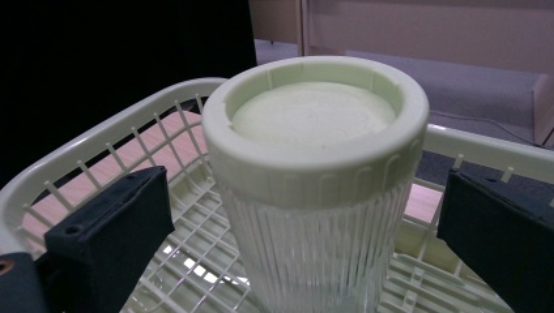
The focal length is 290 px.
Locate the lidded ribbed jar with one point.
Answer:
(315, 189)

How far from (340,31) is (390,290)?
1.348 meters

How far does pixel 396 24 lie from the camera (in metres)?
1.229

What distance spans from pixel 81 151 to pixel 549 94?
1.696m

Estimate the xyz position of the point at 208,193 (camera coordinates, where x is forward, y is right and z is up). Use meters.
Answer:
(0.357, -0.085, -0.047)

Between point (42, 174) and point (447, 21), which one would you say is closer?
point (42, 174)

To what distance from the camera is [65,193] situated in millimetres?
428

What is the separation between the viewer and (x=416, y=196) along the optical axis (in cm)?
31.5

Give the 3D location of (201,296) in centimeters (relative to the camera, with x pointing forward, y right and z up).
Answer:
(26.0, -6.9, -12.9)

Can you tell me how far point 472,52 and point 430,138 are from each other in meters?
1.226

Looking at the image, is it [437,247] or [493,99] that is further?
[493,99]

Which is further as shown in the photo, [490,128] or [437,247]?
[490,128]

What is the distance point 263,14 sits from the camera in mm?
1523

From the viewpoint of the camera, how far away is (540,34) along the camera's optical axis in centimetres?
102.8

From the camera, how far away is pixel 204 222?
0.321 m

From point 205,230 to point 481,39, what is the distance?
1319 mm

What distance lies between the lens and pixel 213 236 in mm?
304

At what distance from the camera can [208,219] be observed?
0.325 meters
